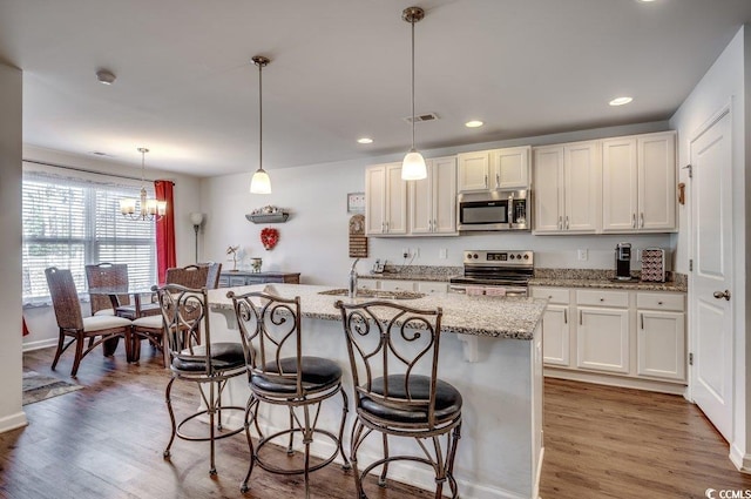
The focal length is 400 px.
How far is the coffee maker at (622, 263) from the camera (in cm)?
373.8
